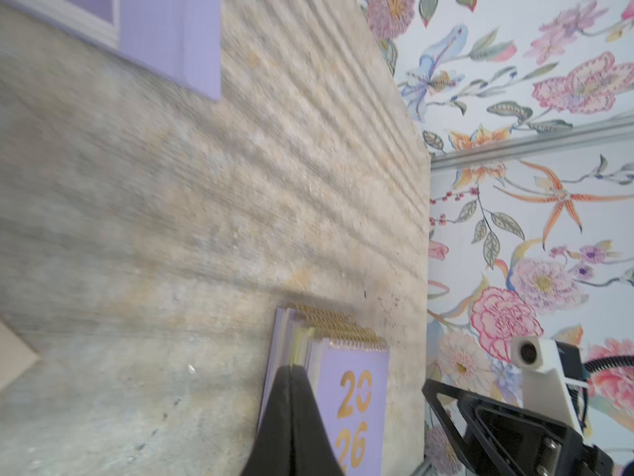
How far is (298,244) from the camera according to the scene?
283 millimetres

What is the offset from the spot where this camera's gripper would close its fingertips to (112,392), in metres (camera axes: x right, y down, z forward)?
(-0.106, 0.033, 0.045)

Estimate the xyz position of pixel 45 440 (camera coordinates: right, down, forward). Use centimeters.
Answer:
(-13.1, 9.1, 11.8)

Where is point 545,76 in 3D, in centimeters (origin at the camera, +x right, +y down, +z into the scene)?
(44.7, -29.9, 56.6)

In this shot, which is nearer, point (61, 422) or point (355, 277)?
point (61, 422)

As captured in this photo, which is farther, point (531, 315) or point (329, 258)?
point (531, 315)

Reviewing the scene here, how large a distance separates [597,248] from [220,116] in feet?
2.64

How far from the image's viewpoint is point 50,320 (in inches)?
4.73

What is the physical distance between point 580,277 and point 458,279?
227mm

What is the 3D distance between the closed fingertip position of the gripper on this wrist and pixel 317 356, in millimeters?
125

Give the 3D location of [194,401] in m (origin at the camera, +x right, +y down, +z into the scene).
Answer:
(-0.086, 0.107, 0.181)

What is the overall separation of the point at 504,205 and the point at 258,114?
0.74 m

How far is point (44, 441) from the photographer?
0.387ft

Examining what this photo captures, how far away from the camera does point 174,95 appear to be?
17.5cm

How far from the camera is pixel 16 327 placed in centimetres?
11.1

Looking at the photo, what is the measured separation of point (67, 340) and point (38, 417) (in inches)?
1.29

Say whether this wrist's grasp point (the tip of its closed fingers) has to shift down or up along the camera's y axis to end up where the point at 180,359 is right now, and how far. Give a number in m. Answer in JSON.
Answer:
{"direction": "down", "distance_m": 0.029}

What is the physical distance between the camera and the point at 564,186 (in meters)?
0.69

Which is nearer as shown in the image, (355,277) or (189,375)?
(189,375)

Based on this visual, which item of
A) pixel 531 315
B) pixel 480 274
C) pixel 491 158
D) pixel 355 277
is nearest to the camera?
pixel 355 277

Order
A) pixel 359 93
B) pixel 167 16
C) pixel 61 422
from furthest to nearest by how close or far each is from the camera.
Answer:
pixel 359 93 > pixel 167 16 > pixel 61 422

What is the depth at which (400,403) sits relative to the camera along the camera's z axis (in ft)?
1.69

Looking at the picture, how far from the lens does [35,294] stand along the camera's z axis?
4.55 inches

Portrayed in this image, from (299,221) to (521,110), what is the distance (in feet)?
2.16

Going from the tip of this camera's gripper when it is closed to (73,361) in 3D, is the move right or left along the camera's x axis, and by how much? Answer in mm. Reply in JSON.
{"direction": "left", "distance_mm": 117}

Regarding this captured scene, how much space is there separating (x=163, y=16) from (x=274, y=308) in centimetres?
22.7

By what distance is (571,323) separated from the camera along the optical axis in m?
0.62
